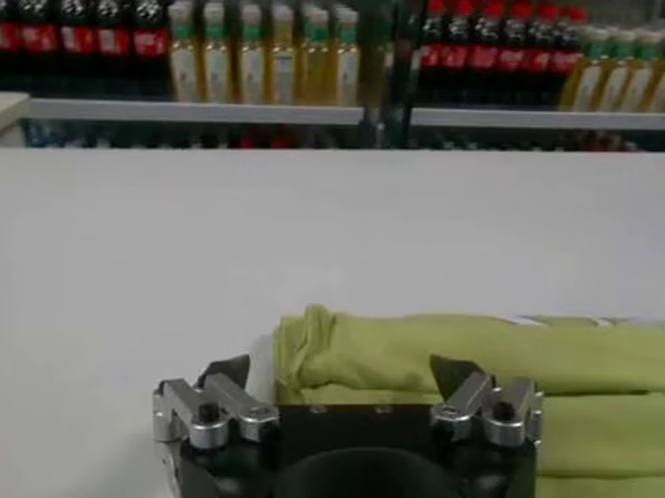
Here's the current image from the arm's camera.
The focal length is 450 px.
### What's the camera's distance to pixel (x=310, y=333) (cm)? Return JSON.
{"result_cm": 27.1}

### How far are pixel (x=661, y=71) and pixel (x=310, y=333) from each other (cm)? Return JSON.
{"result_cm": 133.8}

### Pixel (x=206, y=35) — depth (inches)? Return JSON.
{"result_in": 37.5}

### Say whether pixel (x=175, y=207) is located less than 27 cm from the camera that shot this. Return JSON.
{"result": false}

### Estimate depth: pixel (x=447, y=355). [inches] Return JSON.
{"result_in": 10.8}

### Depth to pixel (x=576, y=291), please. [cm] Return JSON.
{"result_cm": 35.6}

